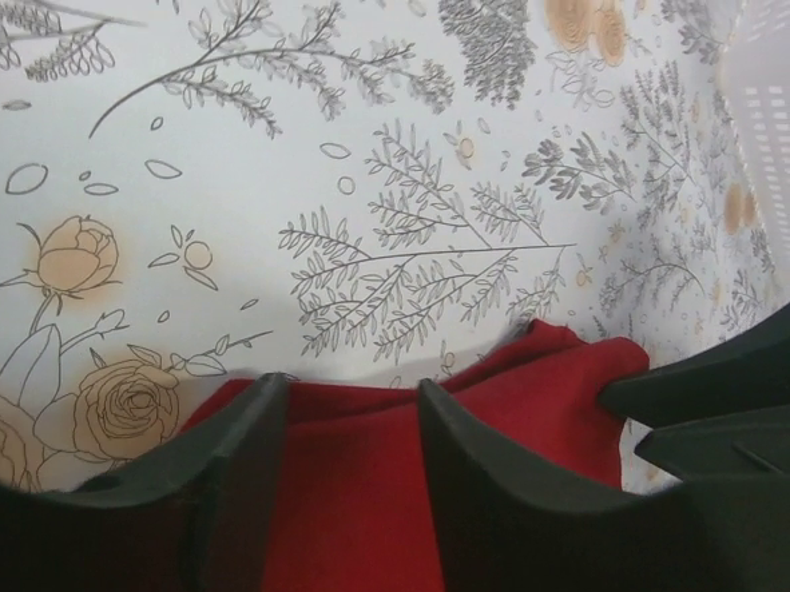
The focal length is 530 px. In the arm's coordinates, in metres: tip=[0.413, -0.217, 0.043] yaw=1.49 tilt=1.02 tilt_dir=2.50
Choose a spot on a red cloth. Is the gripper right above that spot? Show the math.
Red cloth: pixel (352, 573)
Where the gripper would land: (308, 380)
Offset right in the image ≈ 0.006 m
Offset up in the image ≈ -0.059 m
Image right, in the arm's axes = (cos(yaw), sin(yaw)) = (cos(1.49), sin(1.49)) = (0.081, 0.997)
Image up, in the arm's axes = (-sin(yaw), cos(yaw)) = (-0.997, 0.081)
Move = offset right × image right + offset up × image up = 0.006 × (0.081, 0.997) + (-0.059) × (-0.997, 0.081) = (0.059, 0.001) m
Target = tip + move = (0.413, -0.217) + (0.059, 0.001) = (0.472, -0.216) m
Distance to move = √(0.059² + 0.001²) = 0.059 m
Lined up (within 0.02 m)? 0.059 ≥ 0.02, so no
